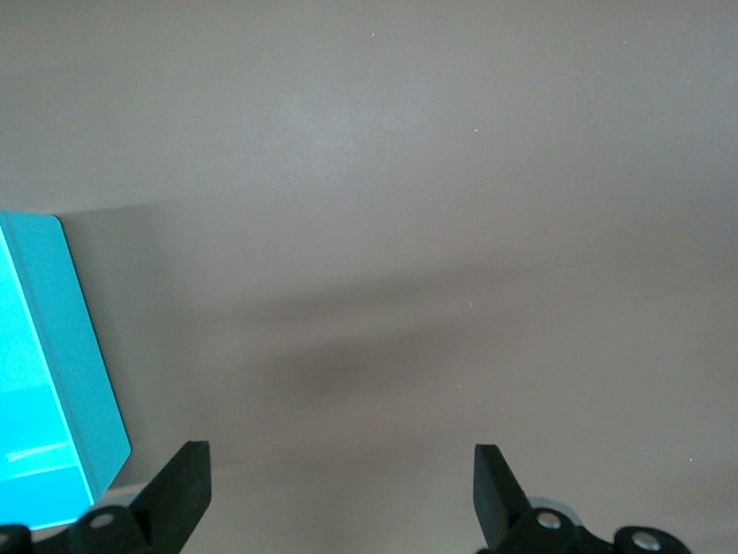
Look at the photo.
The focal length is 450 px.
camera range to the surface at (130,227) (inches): 19.7
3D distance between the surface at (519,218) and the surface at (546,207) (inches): 1.3
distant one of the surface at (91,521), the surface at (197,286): surface at (197,286)
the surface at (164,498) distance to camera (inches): 4.6
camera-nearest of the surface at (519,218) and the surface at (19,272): surface at (19,272)
